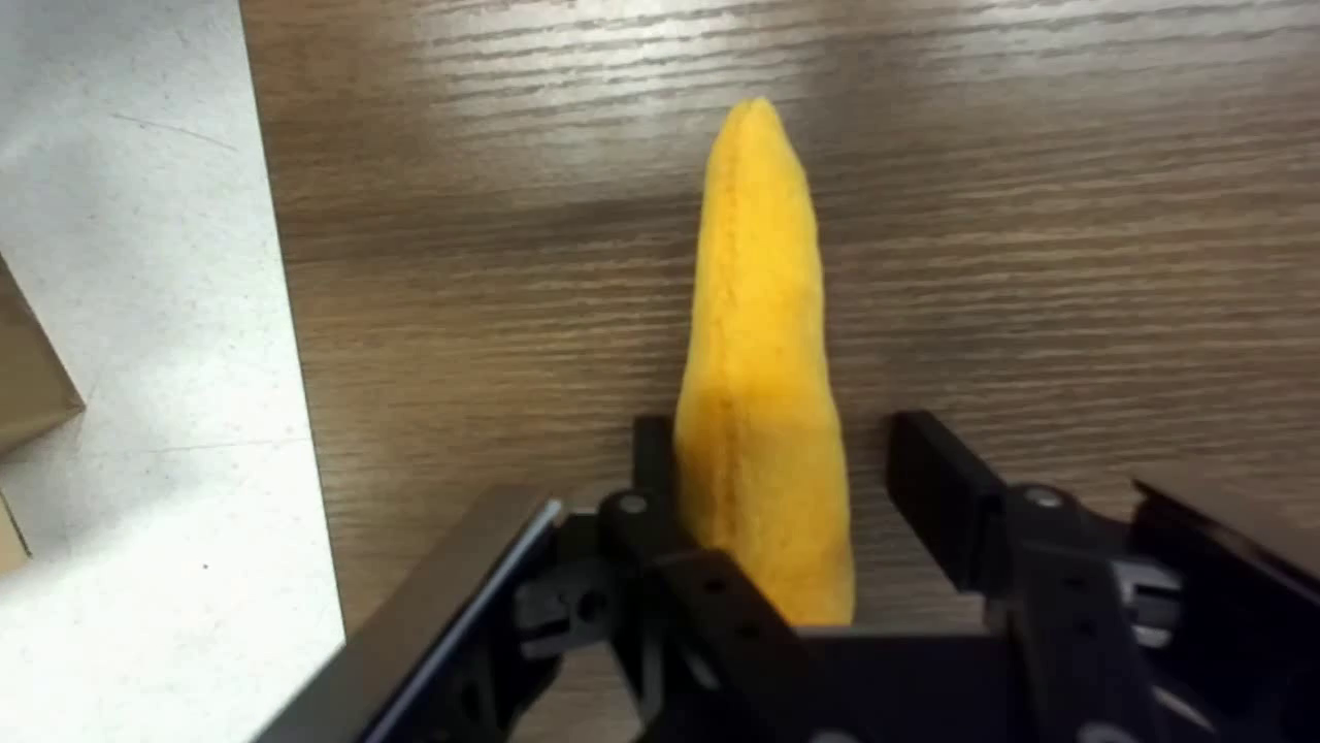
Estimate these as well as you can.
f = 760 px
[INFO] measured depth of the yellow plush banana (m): 0.14
